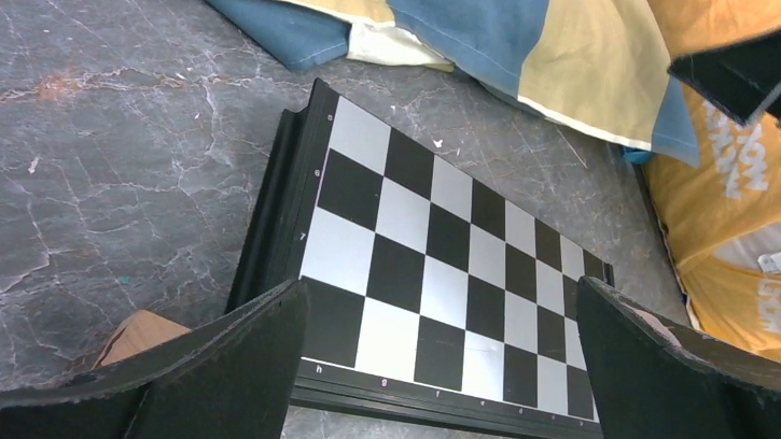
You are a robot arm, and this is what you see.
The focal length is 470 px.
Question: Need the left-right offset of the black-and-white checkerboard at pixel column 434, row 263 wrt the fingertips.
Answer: Left by 0.4 cm

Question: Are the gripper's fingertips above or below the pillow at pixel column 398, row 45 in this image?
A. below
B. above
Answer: A

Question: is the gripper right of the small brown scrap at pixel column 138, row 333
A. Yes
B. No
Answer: A

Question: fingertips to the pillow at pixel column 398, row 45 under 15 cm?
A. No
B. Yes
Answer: A

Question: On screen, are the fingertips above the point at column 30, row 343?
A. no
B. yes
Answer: B

